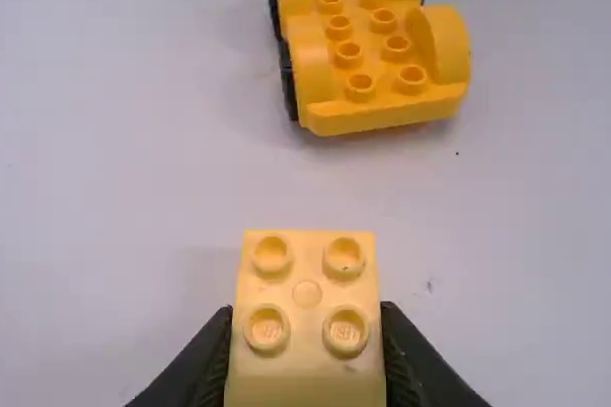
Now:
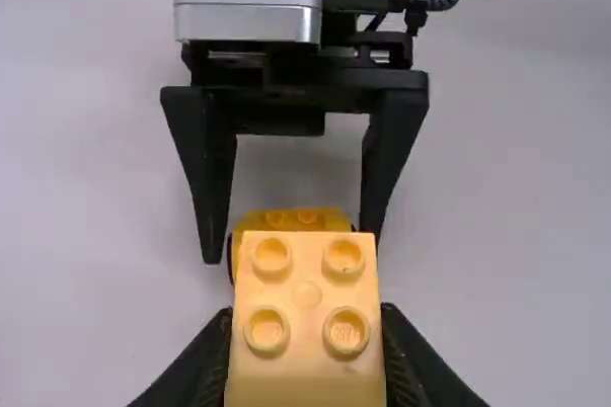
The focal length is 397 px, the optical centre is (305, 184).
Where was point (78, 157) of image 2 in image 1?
out of view
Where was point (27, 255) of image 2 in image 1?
[23, 49]
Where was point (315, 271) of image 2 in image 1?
moved
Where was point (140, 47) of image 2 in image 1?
out of view
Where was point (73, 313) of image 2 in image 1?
[89, 88]
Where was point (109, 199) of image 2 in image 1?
out of view
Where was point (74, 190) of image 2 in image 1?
out of view
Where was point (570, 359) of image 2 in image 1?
out of view
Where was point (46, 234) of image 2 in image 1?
[42, 31]
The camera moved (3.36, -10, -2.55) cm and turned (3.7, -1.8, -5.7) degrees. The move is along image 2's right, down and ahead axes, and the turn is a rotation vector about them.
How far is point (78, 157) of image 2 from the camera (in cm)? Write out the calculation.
Same point in image 1: out of view, so can't triangulate
Estimated depth ≈ 25.5 cm
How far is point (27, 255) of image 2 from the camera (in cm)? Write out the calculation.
Same point in image 1: (23, 49)
Lens distortion: small
Corrected for the turn = (23, 49) rotated by (-3.7, 1.8, 5.7) degrees = (60, 54)
Disparity in y = 54 − 255 = -201 px
Pixels from centre = 54 − 184 = -130 px
Depth = (focal length × move down − pixels from centre × move ahead) / disparity = (397 × (-10) − (-130) × (-2.55)) / (-201) = (-3970 − 331.5) / (-201) = -4301.5 / (-201) = 21.4 cm
